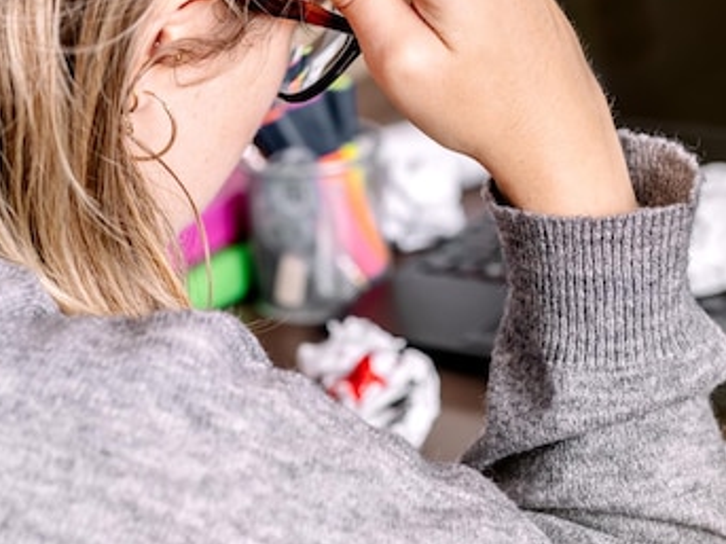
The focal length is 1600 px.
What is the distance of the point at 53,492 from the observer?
0.58 m

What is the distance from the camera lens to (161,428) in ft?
1.94

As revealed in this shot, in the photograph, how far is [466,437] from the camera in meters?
1.06

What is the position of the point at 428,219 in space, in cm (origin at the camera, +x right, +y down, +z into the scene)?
(6, -4, 135)

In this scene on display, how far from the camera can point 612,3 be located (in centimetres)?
134

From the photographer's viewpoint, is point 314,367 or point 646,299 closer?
point 646,299

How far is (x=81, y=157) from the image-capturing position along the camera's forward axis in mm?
680

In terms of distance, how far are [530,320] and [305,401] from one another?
19 cm

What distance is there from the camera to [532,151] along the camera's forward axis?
79cm

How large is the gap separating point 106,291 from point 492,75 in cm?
22

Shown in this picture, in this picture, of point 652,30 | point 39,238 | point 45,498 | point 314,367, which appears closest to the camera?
point 45,498

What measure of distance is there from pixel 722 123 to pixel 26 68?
2.65 feet

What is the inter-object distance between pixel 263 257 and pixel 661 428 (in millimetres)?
544

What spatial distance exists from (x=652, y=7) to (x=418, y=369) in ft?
1.39

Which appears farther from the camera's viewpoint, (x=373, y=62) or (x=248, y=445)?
(x=373, y=62)

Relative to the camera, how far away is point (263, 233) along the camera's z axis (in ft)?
4.14

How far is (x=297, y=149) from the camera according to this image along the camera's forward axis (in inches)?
50.4

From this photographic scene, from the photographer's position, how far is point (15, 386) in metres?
0.59

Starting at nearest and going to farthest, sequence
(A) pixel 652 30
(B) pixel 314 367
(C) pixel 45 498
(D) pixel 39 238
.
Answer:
(C) pixel 45 498 → (D) pixel 39 238 → (B) pixel 314 367 → (A) pixel 652 30

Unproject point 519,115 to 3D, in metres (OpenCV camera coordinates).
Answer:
(0.08, -0.08, 0.79)

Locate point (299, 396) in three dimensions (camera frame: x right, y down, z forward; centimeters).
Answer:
(-3, 5, 64)

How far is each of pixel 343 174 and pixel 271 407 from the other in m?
0.66
